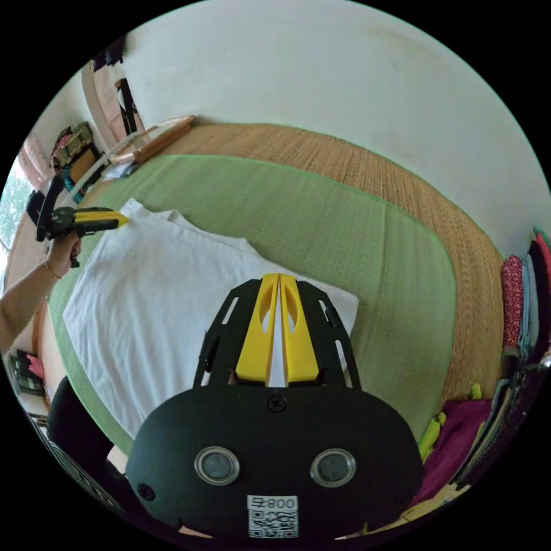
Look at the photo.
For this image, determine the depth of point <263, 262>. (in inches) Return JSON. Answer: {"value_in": 10.5}
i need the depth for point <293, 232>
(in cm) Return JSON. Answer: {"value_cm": 29.9}
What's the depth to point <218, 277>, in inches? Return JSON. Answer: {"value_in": 10.1}
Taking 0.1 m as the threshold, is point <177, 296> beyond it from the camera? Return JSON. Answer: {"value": true}
